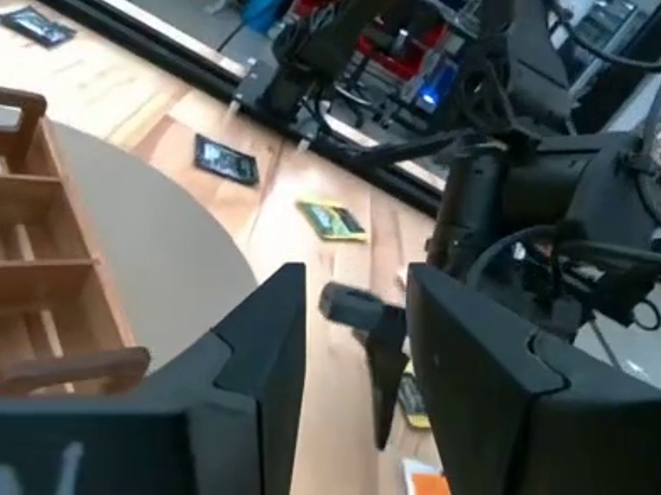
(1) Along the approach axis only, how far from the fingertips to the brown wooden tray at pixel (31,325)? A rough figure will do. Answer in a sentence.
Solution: Along the gripper's pointing direction, the brown wooden tray at pixel (31,325) lies ahead of the fingertips by 17cm.
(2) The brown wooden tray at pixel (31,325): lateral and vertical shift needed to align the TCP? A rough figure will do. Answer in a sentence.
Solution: The gripper is lined up with the brown wooden tray at pixel (31,325) once it moves 17cm to the left and 12cm down.
